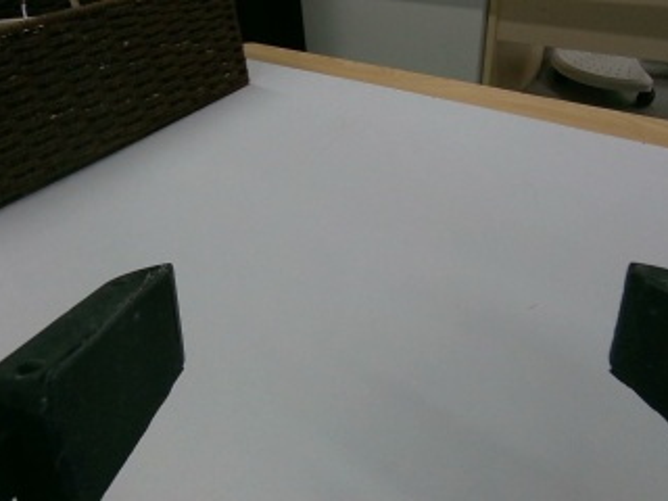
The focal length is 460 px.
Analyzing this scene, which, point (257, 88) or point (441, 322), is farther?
point (257, 88)

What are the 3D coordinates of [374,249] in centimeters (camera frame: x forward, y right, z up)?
(30.7, 2.8, 0.1)

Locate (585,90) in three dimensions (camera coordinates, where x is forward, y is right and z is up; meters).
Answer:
(1.711, 0.979, 0.622)

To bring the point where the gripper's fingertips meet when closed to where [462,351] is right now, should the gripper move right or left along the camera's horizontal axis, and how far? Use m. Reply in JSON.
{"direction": "right", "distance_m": 0.055}

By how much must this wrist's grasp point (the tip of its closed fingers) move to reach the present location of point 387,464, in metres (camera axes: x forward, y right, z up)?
(0.088, 0.010, -0.089)

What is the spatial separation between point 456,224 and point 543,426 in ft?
0.497

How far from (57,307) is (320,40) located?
1.607 meters

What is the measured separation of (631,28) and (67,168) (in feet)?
4.534

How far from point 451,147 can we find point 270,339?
238 mm

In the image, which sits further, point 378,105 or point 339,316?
point 378,105

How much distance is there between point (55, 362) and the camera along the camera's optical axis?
0.062 meters

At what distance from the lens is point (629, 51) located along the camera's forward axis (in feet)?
3.944

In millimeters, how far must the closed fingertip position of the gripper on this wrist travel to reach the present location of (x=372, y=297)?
165

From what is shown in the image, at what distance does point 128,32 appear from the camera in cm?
41.8

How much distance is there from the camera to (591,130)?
0.422 metres

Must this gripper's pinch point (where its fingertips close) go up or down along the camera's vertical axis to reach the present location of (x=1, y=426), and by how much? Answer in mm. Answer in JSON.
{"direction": "down", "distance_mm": 16}

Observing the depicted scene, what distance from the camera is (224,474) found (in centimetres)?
20.5

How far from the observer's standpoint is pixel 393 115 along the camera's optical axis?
17.63 inches

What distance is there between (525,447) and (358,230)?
6.93 inches

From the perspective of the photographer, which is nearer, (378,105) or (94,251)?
(94,251)

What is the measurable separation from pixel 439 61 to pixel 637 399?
149.5 cm

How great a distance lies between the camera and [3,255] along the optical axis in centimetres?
34.8

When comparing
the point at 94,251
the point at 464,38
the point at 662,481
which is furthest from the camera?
the point at 464,38

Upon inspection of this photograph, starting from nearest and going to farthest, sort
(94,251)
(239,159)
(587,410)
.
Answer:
(587,410) → (94,251) → (239,159)

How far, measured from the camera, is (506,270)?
0.916ft

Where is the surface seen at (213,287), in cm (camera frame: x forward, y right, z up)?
(29.7, -7.7, -2.4)

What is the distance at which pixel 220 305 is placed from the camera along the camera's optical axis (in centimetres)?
28.4
